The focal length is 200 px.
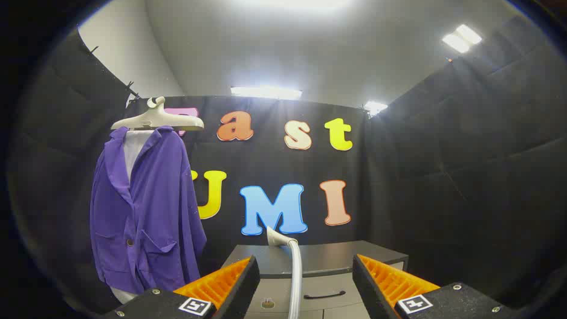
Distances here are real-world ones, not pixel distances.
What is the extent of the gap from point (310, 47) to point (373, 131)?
65.50 inches

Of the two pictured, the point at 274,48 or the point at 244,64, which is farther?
the point at 244,64

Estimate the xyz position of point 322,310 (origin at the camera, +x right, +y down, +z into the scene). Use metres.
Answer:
(0.081, 0.413, 0.333)

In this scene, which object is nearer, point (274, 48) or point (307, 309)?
point (307, 309)

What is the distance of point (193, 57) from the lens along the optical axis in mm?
2229

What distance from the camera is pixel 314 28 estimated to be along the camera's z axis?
172.7 centimetres

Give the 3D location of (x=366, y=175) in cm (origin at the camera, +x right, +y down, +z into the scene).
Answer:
(49.8, 10.6, 111.3)

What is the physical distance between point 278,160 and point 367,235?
27.16 inches

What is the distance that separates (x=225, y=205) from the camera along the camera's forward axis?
3.093 ft

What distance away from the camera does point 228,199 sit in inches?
37.72

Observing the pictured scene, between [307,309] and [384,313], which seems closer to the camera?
[384,313]

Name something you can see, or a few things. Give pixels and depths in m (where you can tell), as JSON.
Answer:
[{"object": "grey cabinet", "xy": [304, 306], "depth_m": 0.339}, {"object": "purple jacket", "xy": [147, 209], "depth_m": 0.404}, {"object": "pale hanger", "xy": [156, 120]}]

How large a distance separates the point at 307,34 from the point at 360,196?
6.770 feet

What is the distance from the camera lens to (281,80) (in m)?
2.832

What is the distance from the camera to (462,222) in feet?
1.531

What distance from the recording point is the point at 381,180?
3.339 feet

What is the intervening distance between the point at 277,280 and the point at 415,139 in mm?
906

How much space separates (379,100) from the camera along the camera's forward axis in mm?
3074
